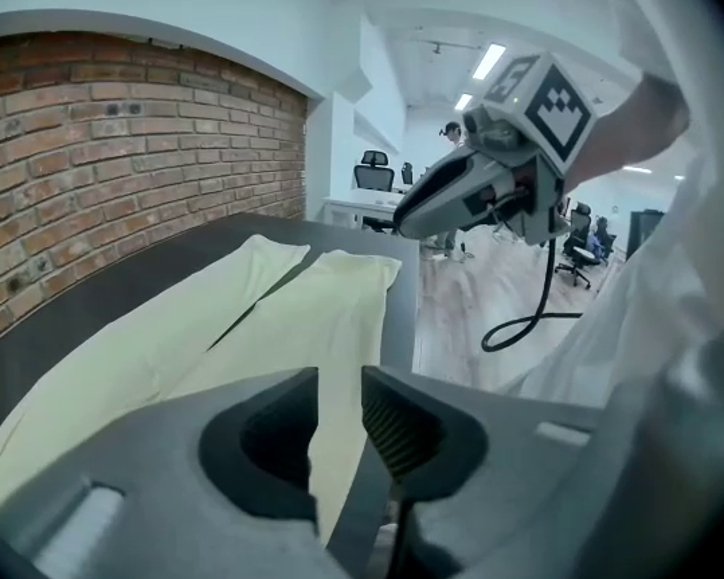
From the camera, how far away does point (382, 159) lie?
227.4 cm

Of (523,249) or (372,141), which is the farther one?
(523,249)

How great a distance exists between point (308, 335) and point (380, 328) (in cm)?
11.0

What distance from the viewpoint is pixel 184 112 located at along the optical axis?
37.8 cm

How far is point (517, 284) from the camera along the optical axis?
7.313 ft

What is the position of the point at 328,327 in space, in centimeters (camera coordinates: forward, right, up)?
(30.4, -5.0, -5.8)

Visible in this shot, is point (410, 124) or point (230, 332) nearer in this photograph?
point (230, 332)

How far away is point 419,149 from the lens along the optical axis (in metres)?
4.42

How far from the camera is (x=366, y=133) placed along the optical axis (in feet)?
6.95

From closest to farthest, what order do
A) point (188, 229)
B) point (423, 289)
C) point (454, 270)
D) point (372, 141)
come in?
1. point (188, 229)
2. point (423, 289)
3. point (454, 270)
4. point (372, 141)

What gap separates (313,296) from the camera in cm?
36.0

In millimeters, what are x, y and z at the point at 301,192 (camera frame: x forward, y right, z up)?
(1263, -411, 666)

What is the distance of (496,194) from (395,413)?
165 millimetres

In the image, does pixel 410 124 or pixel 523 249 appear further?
pixel 410 124

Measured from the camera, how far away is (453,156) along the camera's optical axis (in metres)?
0.17

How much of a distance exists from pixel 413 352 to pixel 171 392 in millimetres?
317

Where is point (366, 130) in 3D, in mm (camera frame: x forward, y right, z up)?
(2036, 85, 1901)

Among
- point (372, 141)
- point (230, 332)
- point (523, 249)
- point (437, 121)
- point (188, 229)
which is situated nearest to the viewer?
point (230, 332)

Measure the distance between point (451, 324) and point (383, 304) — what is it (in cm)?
138.3

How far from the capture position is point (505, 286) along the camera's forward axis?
2.14 meters

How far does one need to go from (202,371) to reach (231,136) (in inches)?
35.92

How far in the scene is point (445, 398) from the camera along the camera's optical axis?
6.6 cm

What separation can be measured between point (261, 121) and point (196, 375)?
109.3 cm
